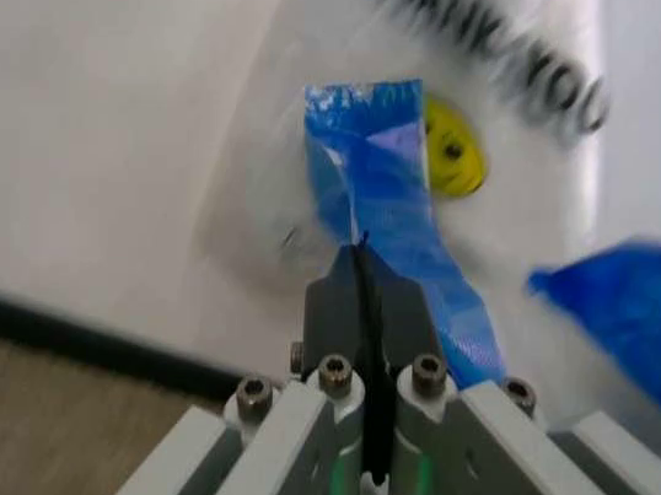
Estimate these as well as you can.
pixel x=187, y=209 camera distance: 45.7 cm
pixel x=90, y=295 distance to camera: 48.5 cm
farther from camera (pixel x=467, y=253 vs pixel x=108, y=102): pixel x=467, y=253
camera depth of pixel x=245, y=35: 38.4 cm
